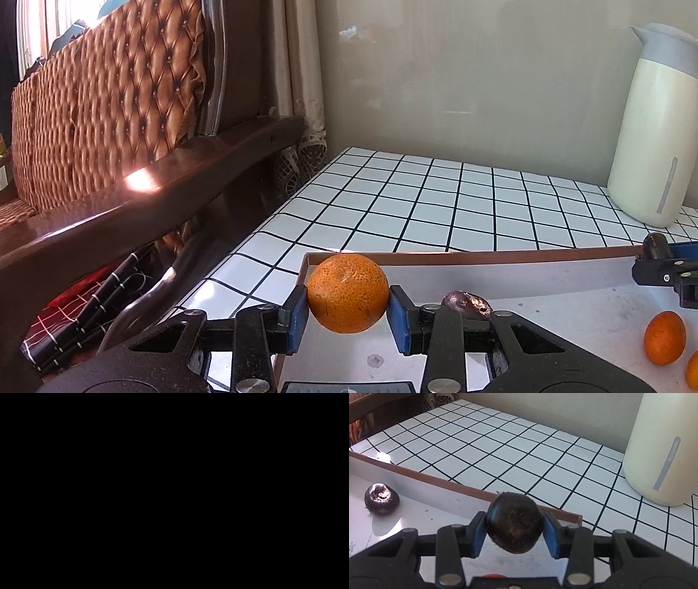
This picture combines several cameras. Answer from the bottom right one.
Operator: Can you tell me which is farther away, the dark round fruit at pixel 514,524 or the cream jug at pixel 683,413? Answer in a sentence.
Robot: Of the pair the dark round fruit at pixel 514,524 and the cream jug at pixel 683,413, the one farther out is the cream jug.
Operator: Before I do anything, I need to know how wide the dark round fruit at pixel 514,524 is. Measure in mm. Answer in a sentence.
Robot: A grasp on the dark round fruit at pixel 514,524 requires a jaw opening of about 35 mm.
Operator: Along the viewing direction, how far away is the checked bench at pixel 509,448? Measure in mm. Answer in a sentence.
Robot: Along the camera's viewing axis, the checked bench at pixel 509,448 is 359 mm out.
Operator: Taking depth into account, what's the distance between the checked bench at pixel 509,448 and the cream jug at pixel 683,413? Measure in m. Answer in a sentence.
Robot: The checked bench at pixel 509,448 and the cream jug at pixel 683,413 are 0.264 m apart.
